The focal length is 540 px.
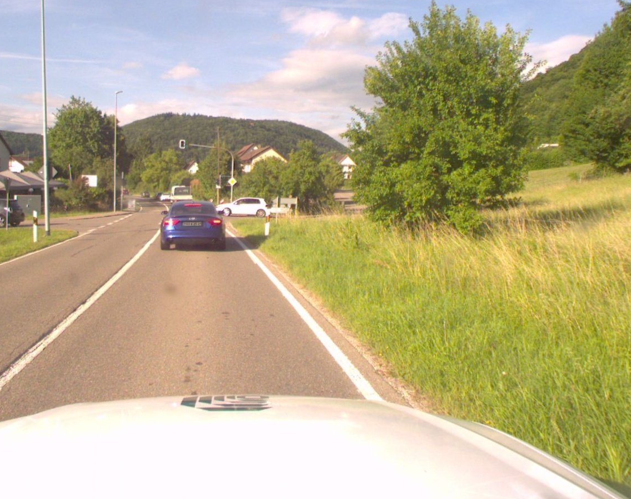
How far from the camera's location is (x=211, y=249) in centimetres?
1480

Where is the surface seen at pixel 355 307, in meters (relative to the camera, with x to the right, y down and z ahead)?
(0.42, 0.69, 7.05)

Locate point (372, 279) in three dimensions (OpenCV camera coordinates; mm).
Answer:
(768, 415, 8396)

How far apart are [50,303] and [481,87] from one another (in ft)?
37.1

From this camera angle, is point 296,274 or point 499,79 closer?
point 296,274

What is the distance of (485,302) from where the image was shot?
7.05 m

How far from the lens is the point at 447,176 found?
13751 mm

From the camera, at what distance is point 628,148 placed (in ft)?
143

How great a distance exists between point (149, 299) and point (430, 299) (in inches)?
152

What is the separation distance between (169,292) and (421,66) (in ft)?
32.6

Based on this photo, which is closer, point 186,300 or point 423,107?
point 186,300

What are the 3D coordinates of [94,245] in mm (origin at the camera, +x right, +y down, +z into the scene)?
(-6828, -79, 15689)

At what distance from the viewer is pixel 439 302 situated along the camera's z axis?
7.23 metres

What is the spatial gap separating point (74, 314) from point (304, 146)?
41.8m

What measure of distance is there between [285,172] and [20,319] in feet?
136

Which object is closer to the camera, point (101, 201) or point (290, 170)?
point (290, 170)

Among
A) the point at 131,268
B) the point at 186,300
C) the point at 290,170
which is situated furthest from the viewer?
the point at 290,170

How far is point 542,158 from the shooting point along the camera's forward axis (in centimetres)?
8561

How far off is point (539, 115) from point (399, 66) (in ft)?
14.1

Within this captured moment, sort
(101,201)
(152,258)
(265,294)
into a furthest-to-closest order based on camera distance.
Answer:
(101,201)
(152,258)
(265,294)

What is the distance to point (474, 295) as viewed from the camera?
7.69 m

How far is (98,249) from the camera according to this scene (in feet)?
47.1

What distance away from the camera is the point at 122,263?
11608mm
